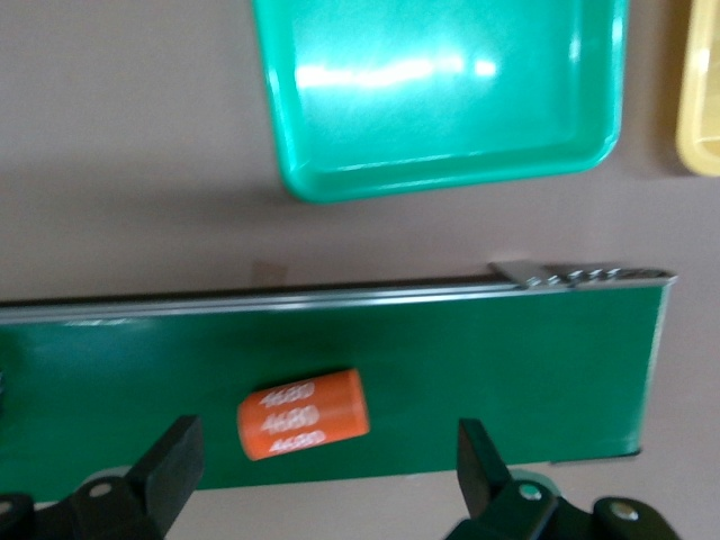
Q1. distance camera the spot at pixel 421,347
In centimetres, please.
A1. 31.6

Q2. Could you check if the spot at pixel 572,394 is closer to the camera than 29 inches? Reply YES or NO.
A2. YES

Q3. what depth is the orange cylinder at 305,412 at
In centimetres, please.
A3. 29.8

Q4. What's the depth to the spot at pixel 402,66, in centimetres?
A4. 32.0

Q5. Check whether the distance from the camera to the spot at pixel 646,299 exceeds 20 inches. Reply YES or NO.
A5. NO

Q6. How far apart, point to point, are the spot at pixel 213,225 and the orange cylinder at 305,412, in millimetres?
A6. 163

